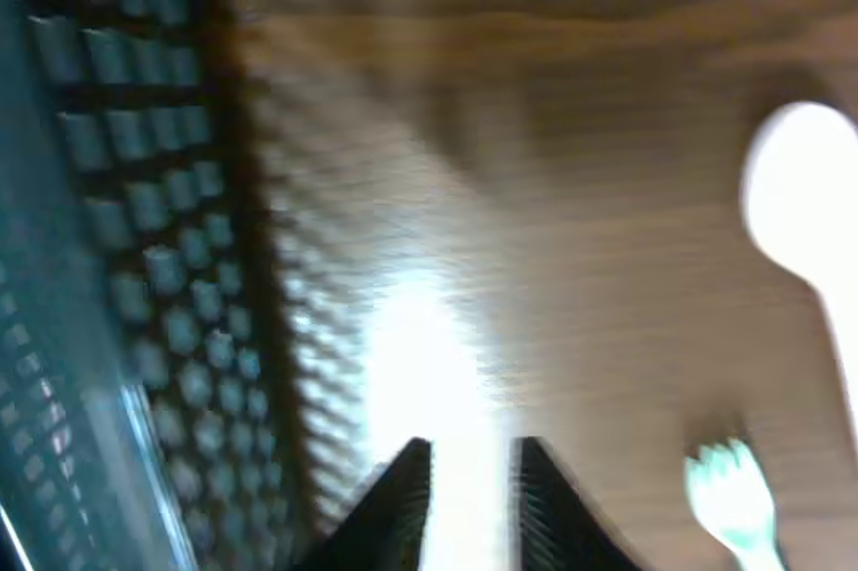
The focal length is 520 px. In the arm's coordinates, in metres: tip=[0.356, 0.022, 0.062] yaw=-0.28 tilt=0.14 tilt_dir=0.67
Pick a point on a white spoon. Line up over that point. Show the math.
White spoon: at (837, 275)
Spot straight below the gripper: (453, 326)
Offset right in the image ≈ 0.117 m
Offset up in the image ≈ 0.017 m
Image right, in the arm's axes = (cos(yaw), sin(yaw)) = (cos(-0.28), sin(-0.28)) = (0.961, -0.276)
Image up, in the arm's axes = (-sin(yaw), cos(yaw)) = (0.276, 0.961)
Move = offset right · image right + offset up · image up = 0.117 · (0.961, -0.276) + 0.017 · (0.276, 0.961) = (0.117, -0.016) m
New position = tip + move = (0.356, 0.022) + (0.117, -0.016) = (0.473, 0.006) m
Length of the move = √(0.117² + (-0.016)²) = 0.118 m
Already lined up (within 0.02 m)? 0.118 ≥ 0.02, so no
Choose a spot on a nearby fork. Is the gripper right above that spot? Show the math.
Nearby fork: at (733, 498)
Spot straight below the gripper: (453, 326)
Offset right in the image ≈ 0.100 m
Offset up in the image ≈ -0.069 m
Image right, in the arm's axes = (cos(yaw), sin(yaw)) = (cos(-0.28), sin(-0.28)) = (0.961, -0.276)
Image up, in the arm's axes = (-sin(yaw), cos(yaw)) = (0.276, 0.961)
Move = offset right · image right + offset up · image up = 0.100 · (0.961, -0.276) + (-0.069) · (0.276, 0.961) = (0.077, -0.094) m
New position = tip + move = (0.356, 0.022) + (0.077, -0.094) = (0.433, -0.072) m
Length of the move = √(0.077² + (-0.094)²) = 0.122 m
Lined up (within 0.02 m)? 0.122 ≥ 0.02, so no
